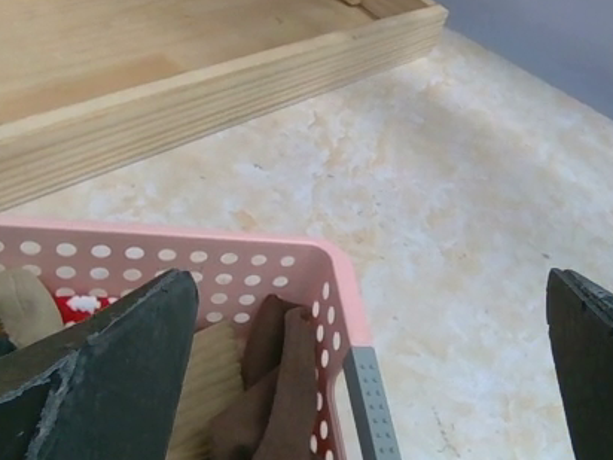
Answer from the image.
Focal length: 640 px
The spot at (146, 429) is how far from the camera?
A: 22.0 centimeters
B: 12.2 centimeters
C: 6.7 centimeters
Answer: B
When you look at this picture and think about how far things are from the camera, which would you say is nearer, the brown sock seen at (278, 442) or the spot at (328, 204)?
A: the spot at (328, 204)
B: the brown sock seen at (278, 442)
Answer: B
How distant is the brown sock seen at (278, 442) from the spot at (463, 361)?
A: 10.5 centimeters
B: 6.4 centimeters
C: 17.1 centimeters
Answer: C
How far does the spot at (81, 413) lie from the point of view of this shot?
A: 9.6 centimeters
B: 16.2 centimeters
Answer: A
distance camera the spot at (463, 361)
A: 4.9 centimeters
B: 9.9 centimeters
C: 20.1 centimeters
D: 40.8 centimeters
Answer: D
Looking at this photo, is the spot at (182, 125) or the spot at (11, 218) farther from where the picture was taken?
A: the spot at (182, 125)
B: the spot at (11, 218)
Answer: A
